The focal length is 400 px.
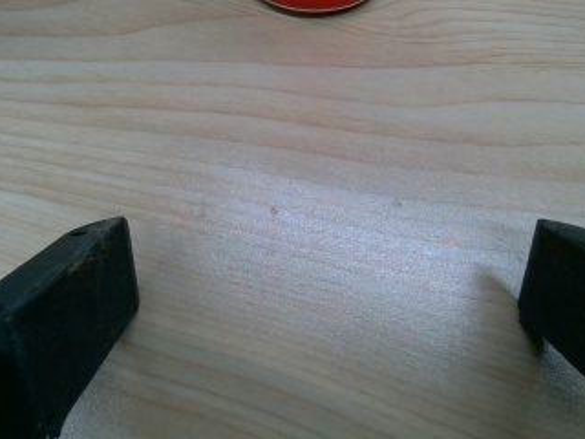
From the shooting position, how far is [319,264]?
0.328ft

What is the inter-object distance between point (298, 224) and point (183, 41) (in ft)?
0.255

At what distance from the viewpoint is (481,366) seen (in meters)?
0.089

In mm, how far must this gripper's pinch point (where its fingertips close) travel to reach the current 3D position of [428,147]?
41

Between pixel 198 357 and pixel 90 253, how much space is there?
0.118 feet

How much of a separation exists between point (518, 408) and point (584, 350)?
2.4 cm

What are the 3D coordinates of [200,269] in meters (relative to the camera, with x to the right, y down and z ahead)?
(-0.023, 0.013, 0.099)

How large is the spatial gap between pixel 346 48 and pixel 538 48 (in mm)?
64

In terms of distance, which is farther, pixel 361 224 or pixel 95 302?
pixel 361 224

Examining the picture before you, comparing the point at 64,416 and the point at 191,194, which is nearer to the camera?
the point at 64,416

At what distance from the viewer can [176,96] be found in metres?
0.123

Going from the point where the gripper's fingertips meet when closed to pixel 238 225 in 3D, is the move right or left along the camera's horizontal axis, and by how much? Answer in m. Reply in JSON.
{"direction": "left", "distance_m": 0.023}

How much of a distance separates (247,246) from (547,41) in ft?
0.402

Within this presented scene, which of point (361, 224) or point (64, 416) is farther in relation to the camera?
point (361, 224)

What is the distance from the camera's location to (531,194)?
4.26 inches

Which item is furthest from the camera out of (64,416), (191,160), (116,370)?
(191,160)

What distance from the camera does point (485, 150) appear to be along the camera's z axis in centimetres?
11.4

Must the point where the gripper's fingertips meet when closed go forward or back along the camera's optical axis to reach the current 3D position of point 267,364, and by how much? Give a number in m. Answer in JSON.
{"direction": "back", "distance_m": 0.022}

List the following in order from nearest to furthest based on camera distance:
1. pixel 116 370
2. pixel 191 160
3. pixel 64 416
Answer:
pixel 64 416
pixel 116 370
pixel 191 160

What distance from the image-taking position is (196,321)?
94mm

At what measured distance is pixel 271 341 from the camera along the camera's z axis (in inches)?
3.63

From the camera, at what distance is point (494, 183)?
11.0 centimetres

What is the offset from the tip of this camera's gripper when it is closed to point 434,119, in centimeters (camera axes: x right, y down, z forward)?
(3.3, -3.6, 0.7)

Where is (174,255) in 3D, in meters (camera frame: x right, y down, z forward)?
(-0.030, 0.009, 0.101)

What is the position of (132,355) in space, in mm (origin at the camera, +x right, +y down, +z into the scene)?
(-37, 31, 91)

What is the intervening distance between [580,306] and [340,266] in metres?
0.049

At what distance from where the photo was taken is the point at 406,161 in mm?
113
